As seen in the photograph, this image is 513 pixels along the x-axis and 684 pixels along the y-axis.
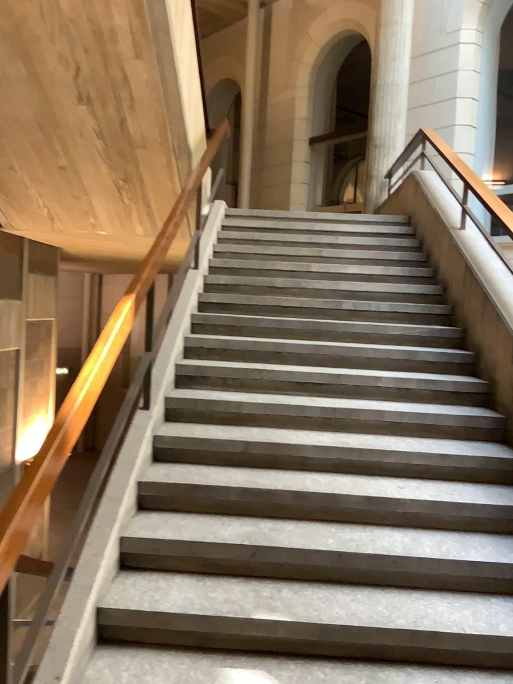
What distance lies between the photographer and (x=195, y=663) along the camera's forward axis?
7.75ft

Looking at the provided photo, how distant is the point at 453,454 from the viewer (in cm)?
352

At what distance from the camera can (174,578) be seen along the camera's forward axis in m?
2.68

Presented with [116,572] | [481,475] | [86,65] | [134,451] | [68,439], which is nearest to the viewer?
[68,439]

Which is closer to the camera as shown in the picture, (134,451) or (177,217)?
(134,451)

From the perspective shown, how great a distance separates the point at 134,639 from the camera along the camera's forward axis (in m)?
2.50

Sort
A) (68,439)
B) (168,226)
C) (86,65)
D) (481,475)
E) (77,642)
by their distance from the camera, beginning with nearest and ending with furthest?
(68,439), (77,642), (481,475), (168,226), (86,65)

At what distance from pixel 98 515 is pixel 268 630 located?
2.63 ft

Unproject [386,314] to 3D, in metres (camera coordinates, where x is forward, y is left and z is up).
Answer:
(4.82, -0.97, 0.20)

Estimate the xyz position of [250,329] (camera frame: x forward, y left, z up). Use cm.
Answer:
(459, 4, 9)

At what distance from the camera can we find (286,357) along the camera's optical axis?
4.29 meters

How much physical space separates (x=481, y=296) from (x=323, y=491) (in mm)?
1887

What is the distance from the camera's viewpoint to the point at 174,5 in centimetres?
423

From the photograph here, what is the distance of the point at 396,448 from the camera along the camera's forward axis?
3563 mm

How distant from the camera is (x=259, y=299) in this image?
4984 millimetres

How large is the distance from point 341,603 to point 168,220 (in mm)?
2389

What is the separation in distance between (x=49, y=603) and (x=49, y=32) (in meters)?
3.89

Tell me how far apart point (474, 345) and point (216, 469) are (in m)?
2.03

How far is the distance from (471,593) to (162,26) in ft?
12.7

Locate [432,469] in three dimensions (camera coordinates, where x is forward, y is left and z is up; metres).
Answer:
(3.40, -0.92, -0.67)

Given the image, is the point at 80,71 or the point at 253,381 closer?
the point at 253,381

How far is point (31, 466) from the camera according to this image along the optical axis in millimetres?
1908
